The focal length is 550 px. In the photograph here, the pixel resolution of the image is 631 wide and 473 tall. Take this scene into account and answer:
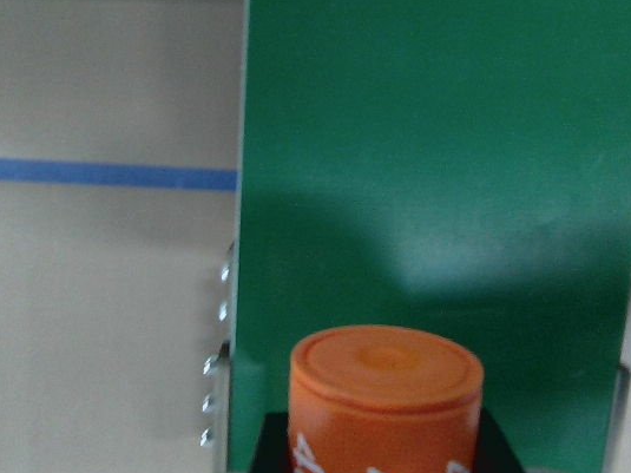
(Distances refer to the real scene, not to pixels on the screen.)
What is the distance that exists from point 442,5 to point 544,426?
0.531ft

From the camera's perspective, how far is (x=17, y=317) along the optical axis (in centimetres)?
26.6

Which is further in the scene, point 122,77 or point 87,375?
point 87,375

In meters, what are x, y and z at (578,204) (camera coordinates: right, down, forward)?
(0.096, -0.012, 0.195)

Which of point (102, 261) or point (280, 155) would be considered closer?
point (280, 155)

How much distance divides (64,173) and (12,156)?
0.024 metres

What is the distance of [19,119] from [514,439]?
0.252 metres

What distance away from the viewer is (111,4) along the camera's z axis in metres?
0.246

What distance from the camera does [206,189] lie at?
261mm

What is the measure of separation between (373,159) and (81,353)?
177 mm

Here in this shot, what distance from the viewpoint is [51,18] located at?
0.806 feet

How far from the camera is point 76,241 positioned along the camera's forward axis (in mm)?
262

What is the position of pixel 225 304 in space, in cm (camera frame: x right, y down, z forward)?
(-4.4, 3.4, 27.0)

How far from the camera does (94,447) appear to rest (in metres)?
0.278

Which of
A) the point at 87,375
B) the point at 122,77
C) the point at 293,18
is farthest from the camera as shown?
the point at 87,375

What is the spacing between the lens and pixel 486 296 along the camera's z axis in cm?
19.9

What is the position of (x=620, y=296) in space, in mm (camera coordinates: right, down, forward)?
(116, 23, 203)

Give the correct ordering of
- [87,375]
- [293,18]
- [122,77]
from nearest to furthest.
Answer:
[293,18] < [122,77] < [87,375]

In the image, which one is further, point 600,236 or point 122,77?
point 122,77

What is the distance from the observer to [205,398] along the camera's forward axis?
0.277m

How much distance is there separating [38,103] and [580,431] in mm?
270

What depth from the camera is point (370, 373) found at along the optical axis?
0.455ft

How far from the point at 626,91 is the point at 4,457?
1.059 ft
